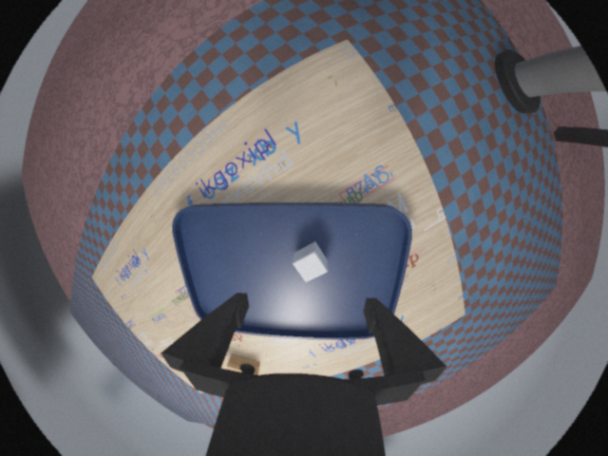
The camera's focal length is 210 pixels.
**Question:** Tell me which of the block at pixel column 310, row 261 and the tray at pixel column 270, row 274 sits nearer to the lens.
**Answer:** the block

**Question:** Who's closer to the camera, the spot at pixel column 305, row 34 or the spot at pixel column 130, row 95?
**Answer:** the spot at pixel column 305, row 34

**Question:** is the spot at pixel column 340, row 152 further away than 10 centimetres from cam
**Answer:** yes

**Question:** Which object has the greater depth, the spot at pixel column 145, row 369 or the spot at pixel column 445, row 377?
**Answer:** the spot at pixel column 145, row 369

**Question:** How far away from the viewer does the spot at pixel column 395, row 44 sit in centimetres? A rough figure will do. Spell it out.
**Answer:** thirteen centimetres

